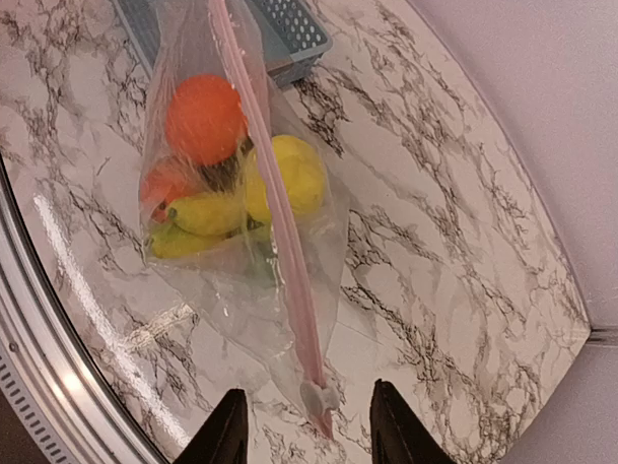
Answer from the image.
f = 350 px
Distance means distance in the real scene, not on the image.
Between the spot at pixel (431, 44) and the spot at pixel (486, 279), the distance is 41.3 centimeters.
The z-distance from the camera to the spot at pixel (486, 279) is 47.8 centimeters.
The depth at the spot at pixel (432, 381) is 42.6 centimeters.
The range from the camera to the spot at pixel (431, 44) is 53.7 centimeters.
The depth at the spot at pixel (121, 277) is 34.2 centimeters.
